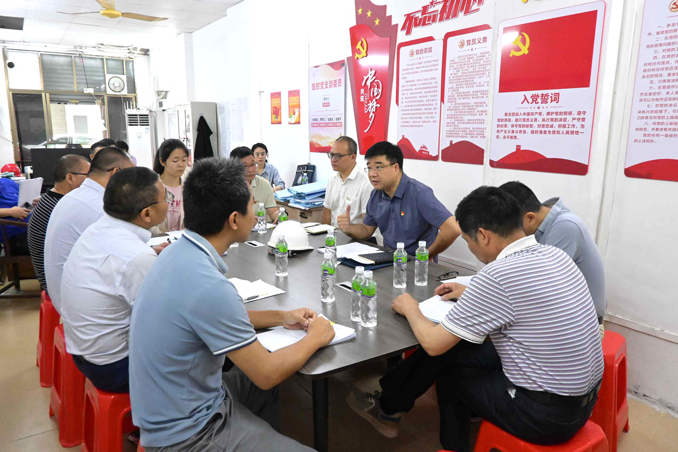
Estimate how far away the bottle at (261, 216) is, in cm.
314.4
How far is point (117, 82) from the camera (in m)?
9.997
